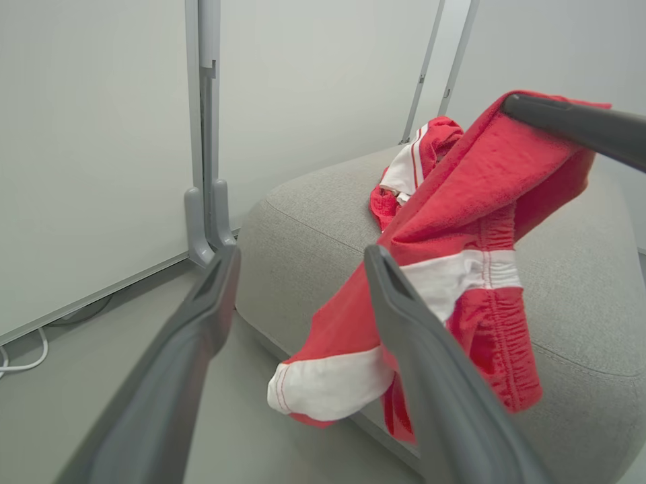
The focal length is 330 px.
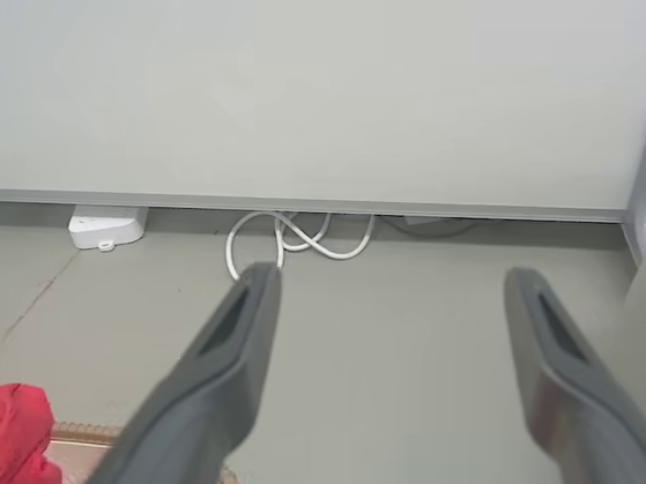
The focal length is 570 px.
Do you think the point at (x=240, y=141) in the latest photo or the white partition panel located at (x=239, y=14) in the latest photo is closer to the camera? The white partition panel located at (x=239, y=14) in the latest photo.
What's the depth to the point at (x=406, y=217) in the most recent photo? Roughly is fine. 0.78 m.
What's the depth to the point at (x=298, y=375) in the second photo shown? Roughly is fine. 0.62 m.
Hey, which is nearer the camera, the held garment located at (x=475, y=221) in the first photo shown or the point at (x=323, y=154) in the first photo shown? The held garment located at (x=475, y=221) in the first photo shown.
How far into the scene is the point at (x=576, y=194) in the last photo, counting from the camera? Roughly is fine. 0.64 m.
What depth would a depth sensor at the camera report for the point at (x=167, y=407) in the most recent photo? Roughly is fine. 0.08 m.
